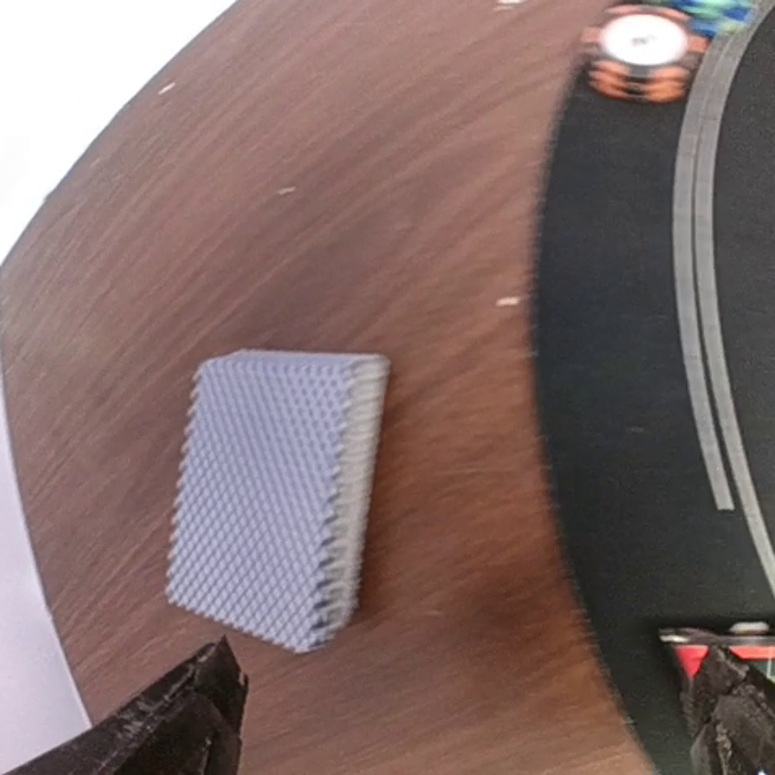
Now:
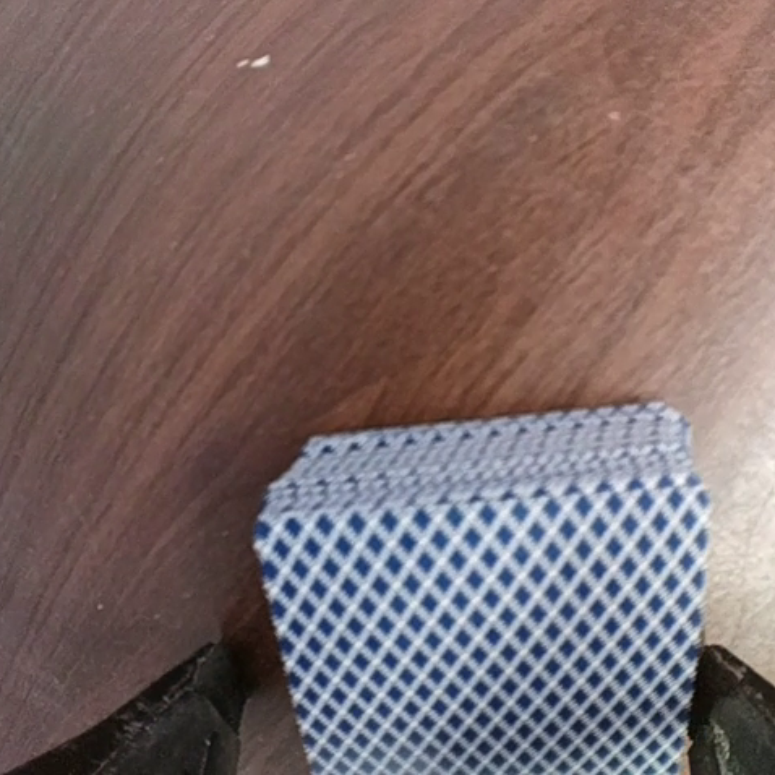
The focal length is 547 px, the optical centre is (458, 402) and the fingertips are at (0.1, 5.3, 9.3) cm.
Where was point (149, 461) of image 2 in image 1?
[191, 343]
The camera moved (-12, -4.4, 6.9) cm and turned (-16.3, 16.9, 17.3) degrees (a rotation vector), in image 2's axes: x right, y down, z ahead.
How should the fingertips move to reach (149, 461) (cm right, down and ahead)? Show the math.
Same point in image 1: (191, 343)
Lens distortion: too large to triangulate
Depth by eye ≈ 8.9 cm
Right of the camera ≈ -5.6 cm
Down from the camera ≈ 1.1 cm
Offset = (right, down, depth) − fingertips = (-5.6, 1.1, 8.9) − (0.1, 5.3, 9.3) = (-5.7, -4.2, -0.4) cm
If I closed now, would that point be between the fingertips? no
